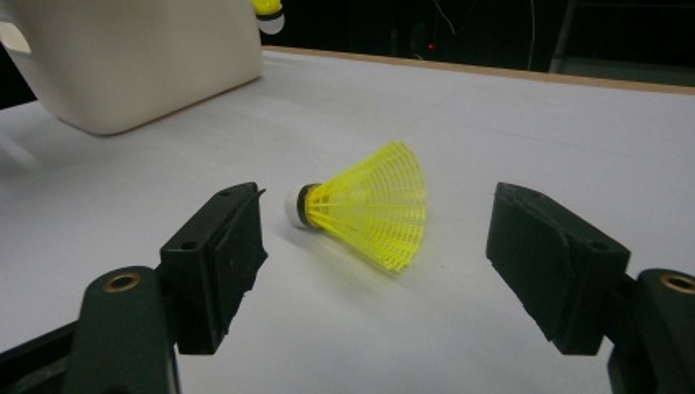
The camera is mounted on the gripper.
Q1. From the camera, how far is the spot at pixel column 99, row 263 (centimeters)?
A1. 21

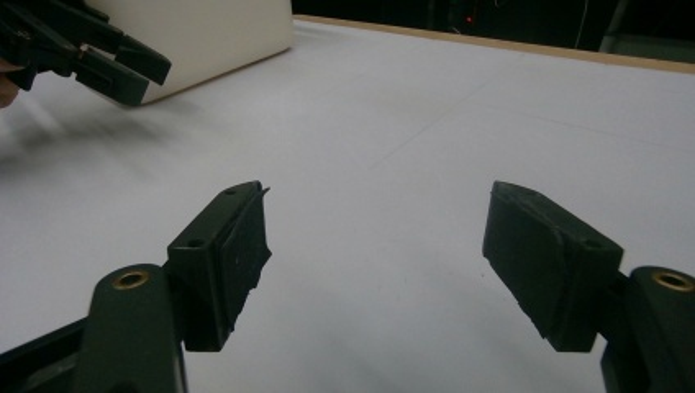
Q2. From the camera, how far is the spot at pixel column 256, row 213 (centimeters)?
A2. 9

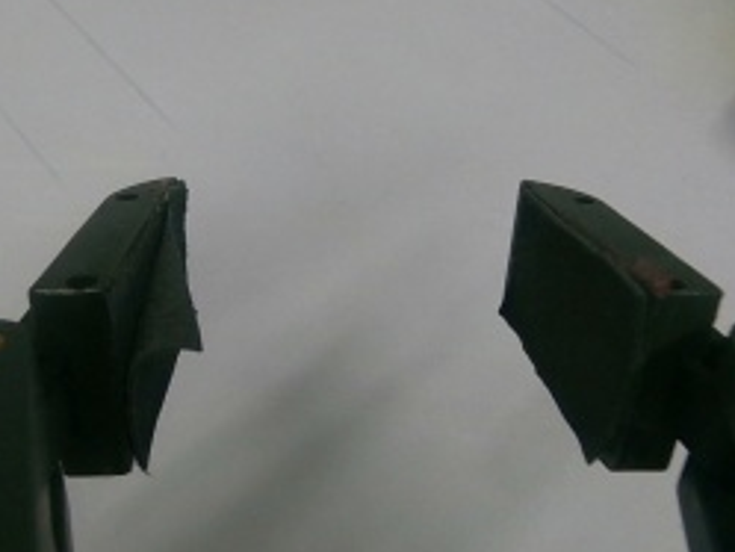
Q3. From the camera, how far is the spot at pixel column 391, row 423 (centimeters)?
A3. 14

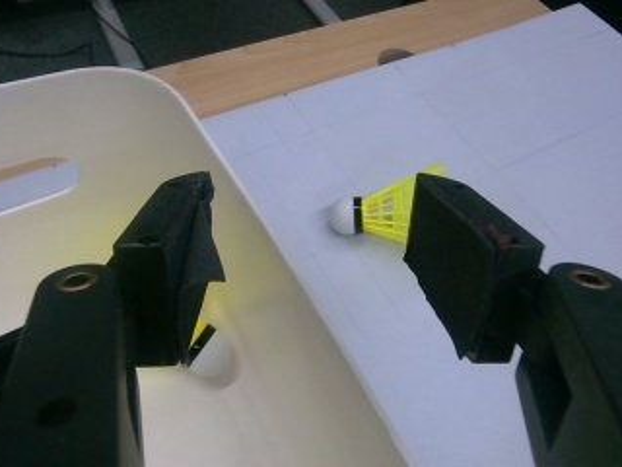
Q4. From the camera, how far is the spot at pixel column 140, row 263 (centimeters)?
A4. 8

